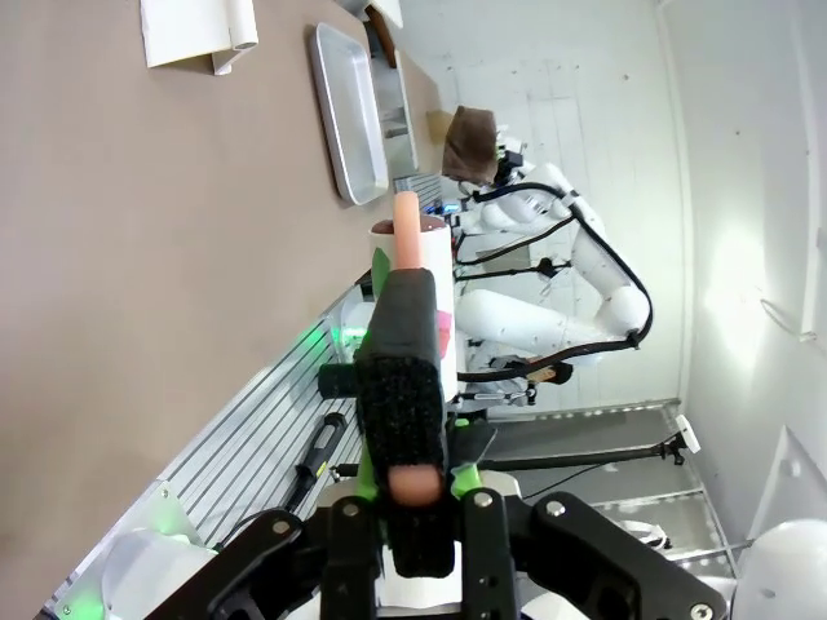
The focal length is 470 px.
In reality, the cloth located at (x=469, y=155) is 10.1 centimetres wide.
